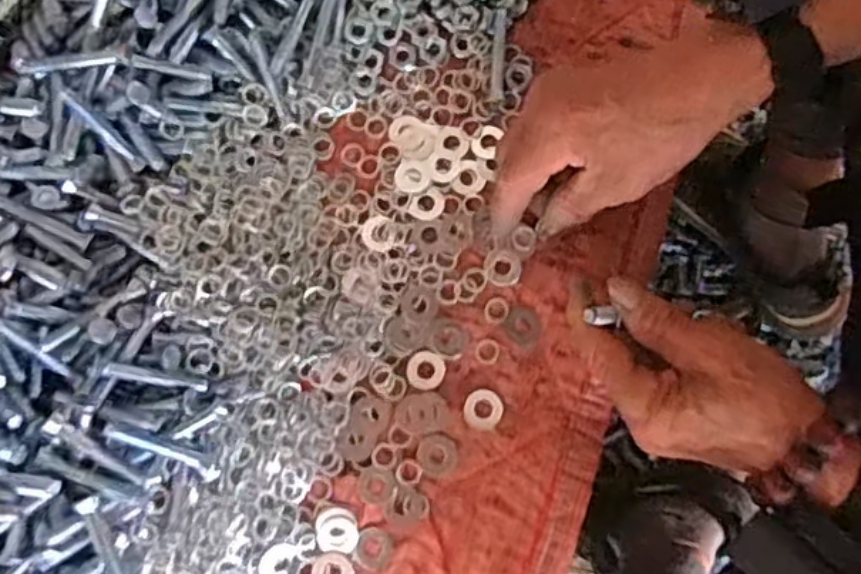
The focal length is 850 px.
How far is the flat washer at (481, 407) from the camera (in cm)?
46.8
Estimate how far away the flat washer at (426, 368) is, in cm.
47.3
